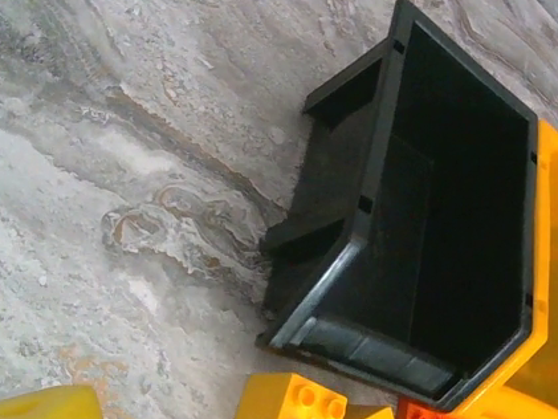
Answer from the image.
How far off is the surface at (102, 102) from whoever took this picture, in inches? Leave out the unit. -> 9.7
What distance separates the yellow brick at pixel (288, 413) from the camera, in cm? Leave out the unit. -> 21.1
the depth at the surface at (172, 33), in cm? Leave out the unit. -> 27.7
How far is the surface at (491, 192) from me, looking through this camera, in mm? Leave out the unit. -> 304
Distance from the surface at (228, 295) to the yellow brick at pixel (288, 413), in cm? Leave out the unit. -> 6.6
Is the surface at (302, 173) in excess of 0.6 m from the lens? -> no
